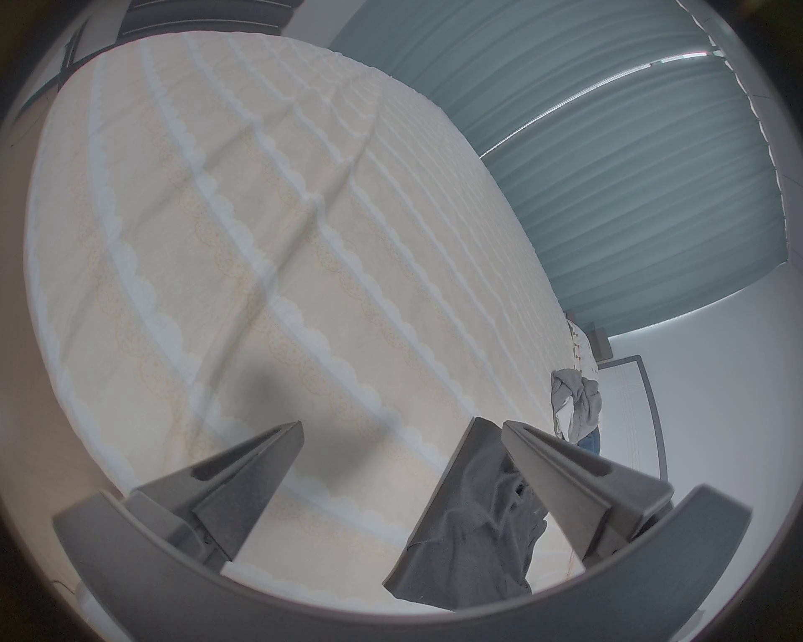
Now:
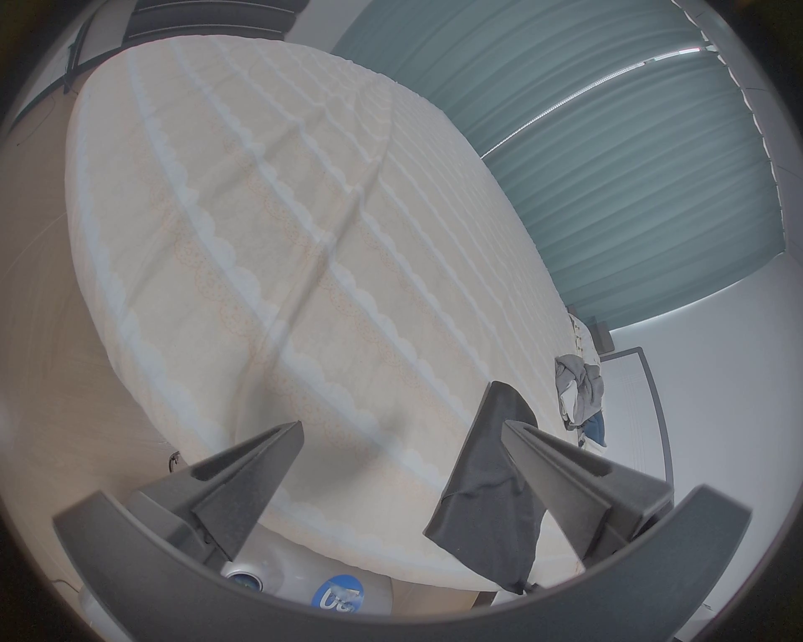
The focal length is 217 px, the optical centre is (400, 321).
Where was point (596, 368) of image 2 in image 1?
[594, 383]
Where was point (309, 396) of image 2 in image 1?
hidden
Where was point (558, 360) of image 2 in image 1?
[555, 375]
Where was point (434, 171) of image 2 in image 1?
[424, 171]
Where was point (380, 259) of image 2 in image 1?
[339, 285]
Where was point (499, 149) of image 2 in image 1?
[498, 148]
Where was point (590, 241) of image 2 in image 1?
[591, 246]
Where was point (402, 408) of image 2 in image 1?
[359, 467]
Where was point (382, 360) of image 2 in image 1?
[334, 414]
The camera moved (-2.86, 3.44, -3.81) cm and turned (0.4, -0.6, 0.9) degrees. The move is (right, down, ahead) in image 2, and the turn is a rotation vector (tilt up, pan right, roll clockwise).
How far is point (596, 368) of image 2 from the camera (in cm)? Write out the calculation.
Same point in image 1: (594, 383)
Lens distortion: too large to triangulate
Estimated depth ≈ 55.2 cm
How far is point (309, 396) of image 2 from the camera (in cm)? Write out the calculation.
Same point in image 1: hidden, so can't triangulate
Estimated depth ≈ 13.1 cm
